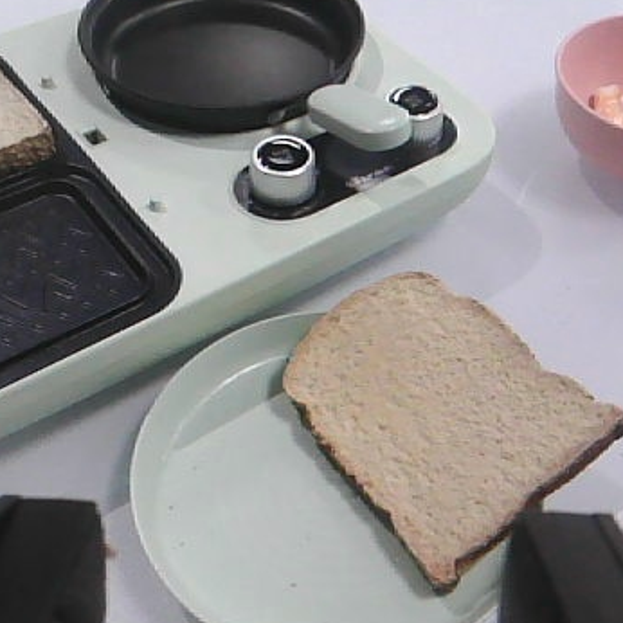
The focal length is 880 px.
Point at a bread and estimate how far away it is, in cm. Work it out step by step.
Position in the image: (425, 400)
Edges: (347, 299), (531, 504)
Size in pixels = √((531 - 347)² + (504 - 299)²) = 275 px
Actual size ≈ 13.3 cm
Distance from the camera = focal length · actual size / size in pixels = 880 · 13.3 / 275 = 42.6 cm
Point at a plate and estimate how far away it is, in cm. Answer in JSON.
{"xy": [258, 535], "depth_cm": 39.2}
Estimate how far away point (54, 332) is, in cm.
39.7
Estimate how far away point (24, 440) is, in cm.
42.7
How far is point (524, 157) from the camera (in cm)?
56.6
